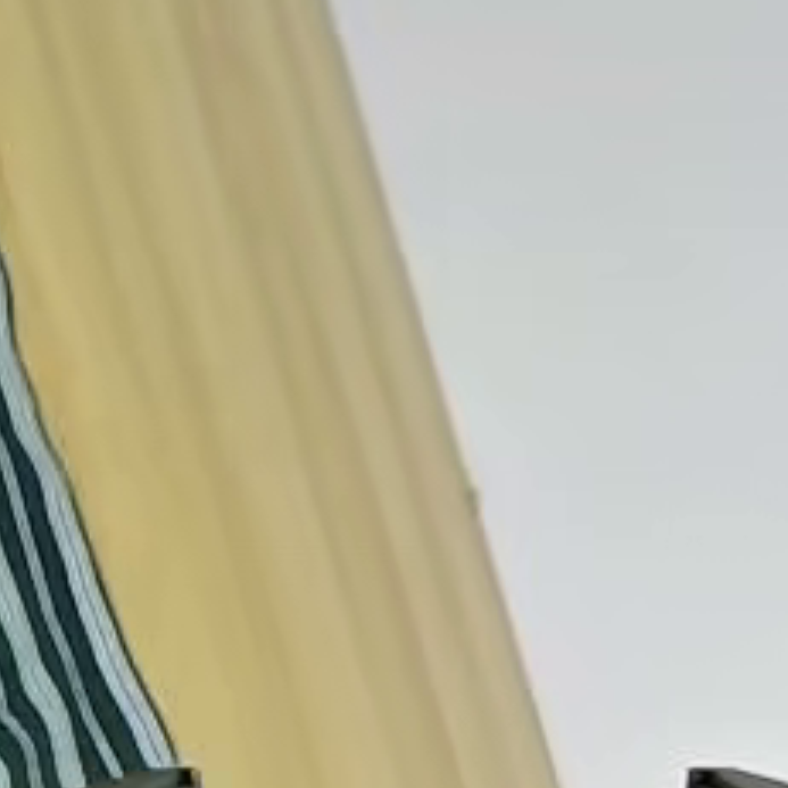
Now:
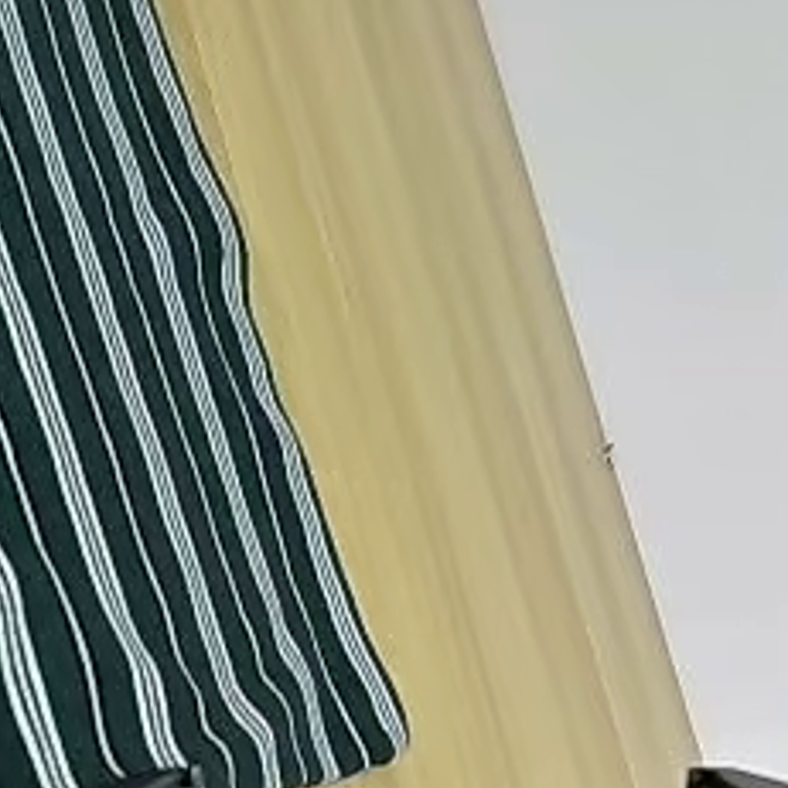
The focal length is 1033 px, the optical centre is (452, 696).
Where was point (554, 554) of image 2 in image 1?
[386, 584]
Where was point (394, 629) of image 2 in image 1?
[172, 661]
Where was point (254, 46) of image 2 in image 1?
[48, 85]
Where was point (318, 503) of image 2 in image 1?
[87, 538]
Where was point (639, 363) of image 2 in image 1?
[493, 395]
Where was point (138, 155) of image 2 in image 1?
out of view
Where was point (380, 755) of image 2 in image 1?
out of view
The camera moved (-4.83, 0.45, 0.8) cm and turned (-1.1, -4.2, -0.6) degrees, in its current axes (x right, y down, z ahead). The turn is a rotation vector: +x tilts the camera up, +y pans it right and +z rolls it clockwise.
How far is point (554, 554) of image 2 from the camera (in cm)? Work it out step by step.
Match in image 1: (386, 584)
Lens distortion: small
Corrected for the turn = (386, 584) rotated by (1.1, 4.2, 0.6) degrees = (463, 564)
Parallax in x = 463 − 554 = -91 px
Pixels from centre = 463 − 452 = 11 px
Depth = (focal length × move right − pixels from centre × move ahead) / parallax = (1033 × (-4.83) − 11 × 0.8) / (-91) = (-4989.39 − 8.8) / (-91) = -4998.19 / (-91) = 54.9 cm
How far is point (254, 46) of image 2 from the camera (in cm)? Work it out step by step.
Match in image 1: (48, 85)
Lens distortion: small
Corrected for the turn = (48, 85) rotated by (1.1, 4.2, 0.6) degrees = (135, 70)
Parallax in x = 135 − 254 = -119 px
Pixels from centre = 135 − 452 = -317 px
Depth = (focal length × move right − pixels from centre × move ahead) / parallax = (1033 × (-4.83) − (-317) × 0.8) / (-119) = (-4989.39 − (-253.6)) / (-119) = -4735.79 / (-119) = 39.8 cm
